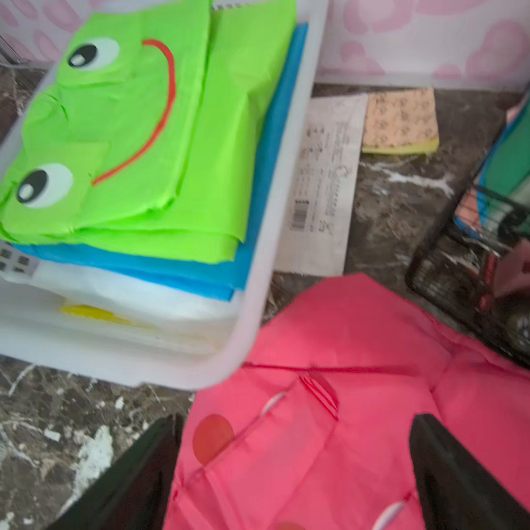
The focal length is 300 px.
[request] Current distance from fingertips to the pink raincoat at pixel (373, 366), in mm? Roughly is fine.
[reply] 146 millimeters
[request] Current distance from fingertips to the paper slip, in mm? Roughly is fine.
[reply] 252 millimeters
[request] Current distance from fingertips to the folded green raincoat at pixel (152, 152), in mm? Roughly is fine.
[reply] 198 millimeters
